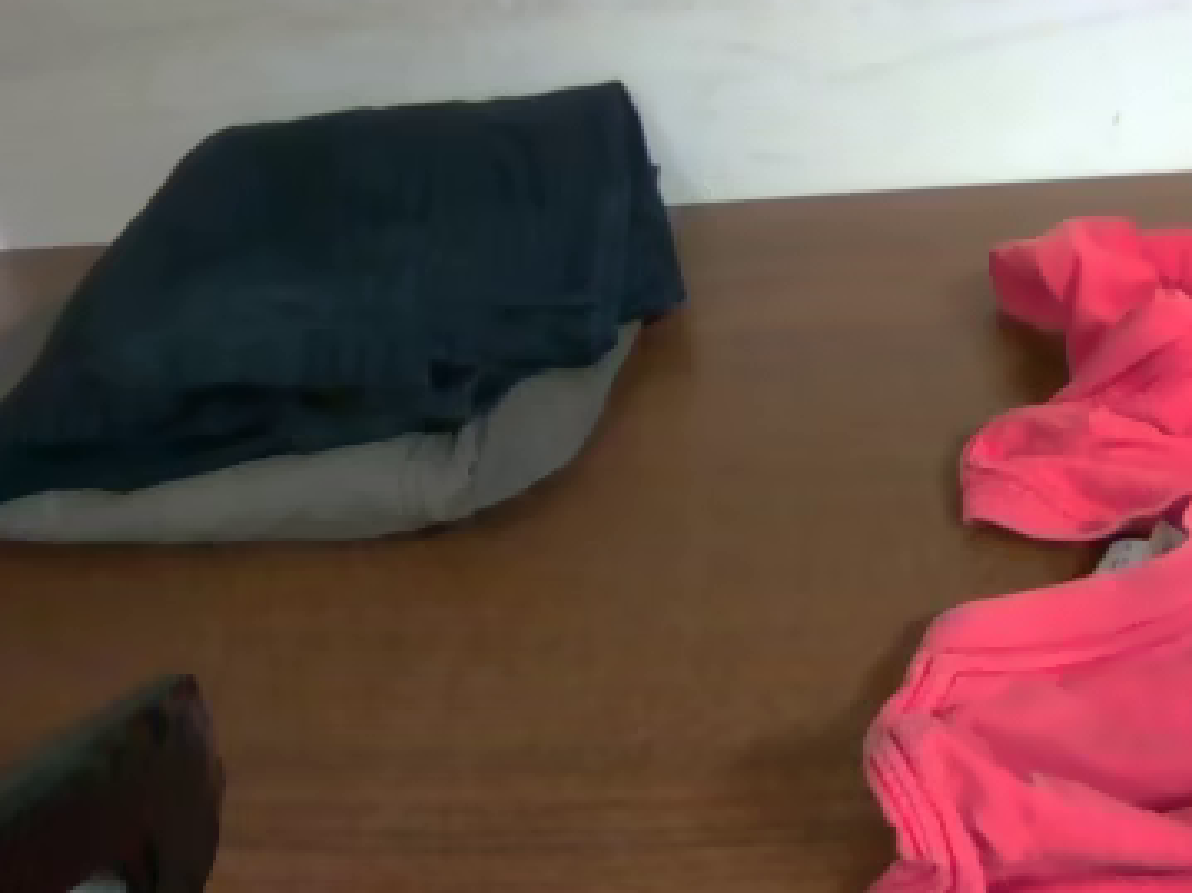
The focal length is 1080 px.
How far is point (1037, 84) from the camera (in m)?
0.59
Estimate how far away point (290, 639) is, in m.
0.35
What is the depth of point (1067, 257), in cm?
43.6
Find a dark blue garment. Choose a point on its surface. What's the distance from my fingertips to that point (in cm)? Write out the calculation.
Where the fingertips would meet: pixel (738, 726), depth ≈ 9.5 cm
Dark blue garment: pixel (370, 260), depth ≈ 46.8 cm
Forward = object depth − fingertip depth = 46.8 − 9.5 = 37.3 cm
Right of the fingertips ≈ -16.4 cm
Down from the fingertips ≈ -7.0 cm
Total distance = √(forward² + right² + down²) = √(37.3² + (-16.4)² + (-7.0)²) = 41.3 cm
